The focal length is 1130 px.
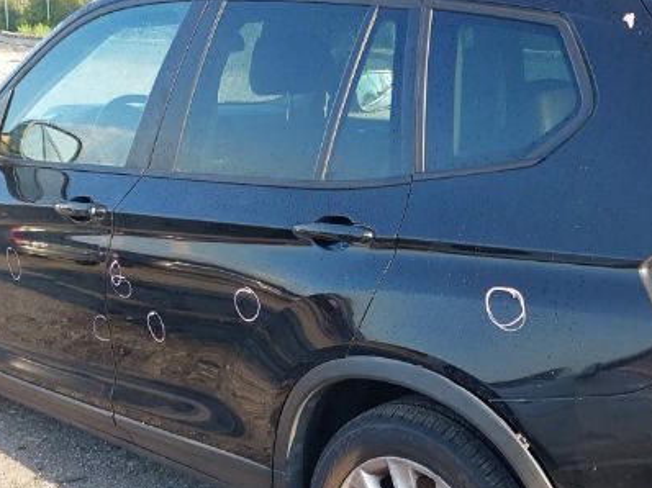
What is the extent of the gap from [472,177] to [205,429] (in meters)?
1.24

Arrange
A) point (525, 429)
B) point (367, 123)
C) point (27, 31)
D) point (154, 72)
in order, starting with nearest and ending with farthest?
point (525, 429), point (367, 123), point (154, 72), point (27, 31)

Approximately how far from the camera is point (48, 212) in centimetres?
386

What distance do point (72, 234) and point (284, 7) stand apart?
3.41ft

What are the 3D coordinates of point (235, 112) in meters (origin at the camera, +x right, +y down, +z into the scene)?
(-0.27, -0.39, 3.42)

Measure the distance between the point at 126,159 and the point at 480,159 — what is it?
1.41 meters

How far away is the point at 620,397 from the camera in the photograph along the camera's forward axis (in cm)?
232

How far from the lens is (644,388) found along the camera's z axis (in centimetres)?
229

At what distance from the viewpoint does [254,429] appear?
3.23 meters

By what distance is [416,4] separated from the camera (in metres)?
3.00

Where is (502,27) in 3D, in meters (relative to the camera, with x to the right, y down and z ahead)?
(0.44, -0.54, 2.80)

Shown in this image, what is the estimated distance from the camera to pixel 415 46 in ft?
9.73

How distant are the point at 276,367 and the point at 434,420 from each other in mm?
558

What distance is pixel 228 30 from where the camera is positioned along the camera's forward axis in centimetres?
354

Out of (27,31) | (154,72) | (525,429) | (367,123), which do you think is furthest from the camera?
(27,31)

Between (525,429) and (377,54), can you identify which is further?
(377,54)

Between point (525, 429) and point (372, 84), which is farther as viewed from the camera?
point (372, 84)

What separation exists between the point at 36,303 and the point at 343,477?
152 centimetres

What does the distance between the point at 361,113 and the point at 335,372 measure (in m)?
0.70

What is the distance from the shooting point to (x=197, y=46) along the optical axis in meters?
3.60

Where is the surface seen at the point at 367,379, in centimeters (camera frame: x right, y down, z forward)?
(11, 34, 285)

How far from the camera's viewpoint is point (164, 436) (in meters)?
3.58

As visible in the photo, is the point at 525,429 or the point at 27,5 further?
the point at 27,5
